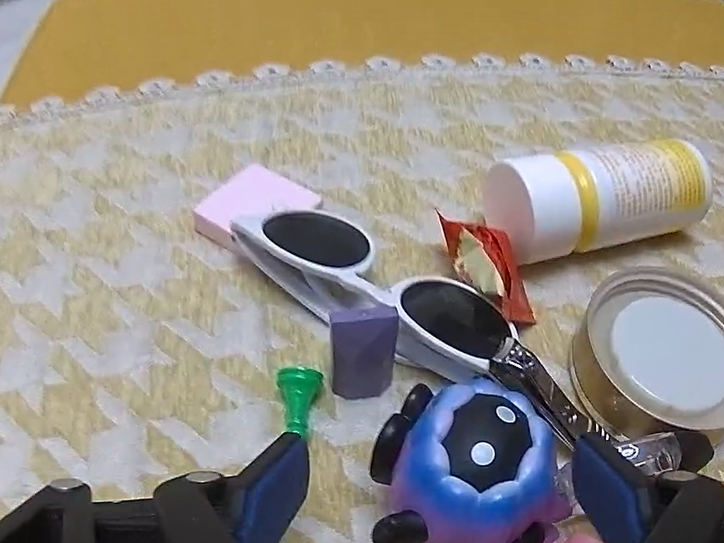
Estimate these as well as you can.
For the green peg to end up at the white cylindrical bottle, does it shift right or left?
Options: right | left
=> right
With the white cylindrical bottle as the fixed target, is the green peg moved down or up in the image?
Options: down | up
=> up
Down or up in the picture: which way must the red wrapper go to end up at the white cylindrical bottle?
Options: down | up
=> up
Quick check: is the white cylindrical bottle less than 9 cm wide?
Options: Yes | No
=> Yes
